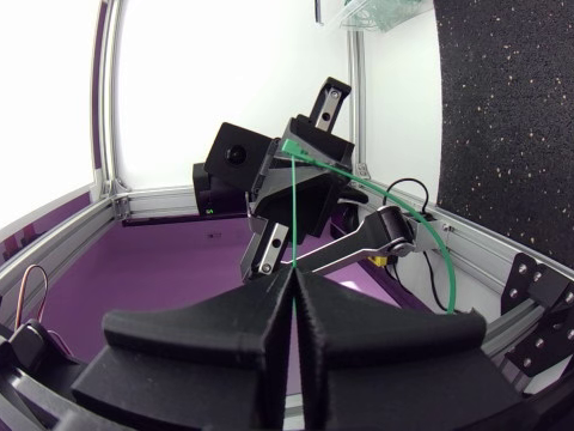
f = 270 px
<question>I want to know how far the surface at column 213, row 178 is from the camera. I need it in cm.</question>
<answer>25.7</answer>
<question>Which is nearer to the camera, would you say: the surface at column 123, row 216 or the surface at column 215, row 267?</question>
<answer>surface at column 123, row 216</answer>
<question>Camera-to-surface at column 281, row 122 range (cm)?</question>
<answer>75.8</answer>
